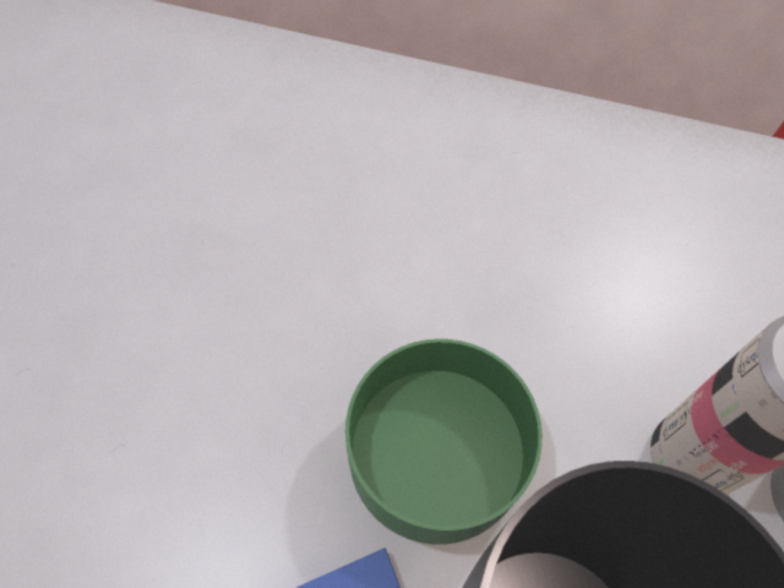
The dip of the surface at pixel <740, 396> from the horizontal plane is 90 deg.
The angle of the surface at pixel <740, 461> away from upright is 0 deg.
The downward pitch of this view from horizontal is 59 deg.
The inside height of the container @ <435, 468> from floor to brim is 0.038m.
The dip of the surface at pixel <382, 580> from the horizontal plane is 0 deg.
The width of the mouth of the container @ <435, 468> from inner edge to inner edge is 0.099m.
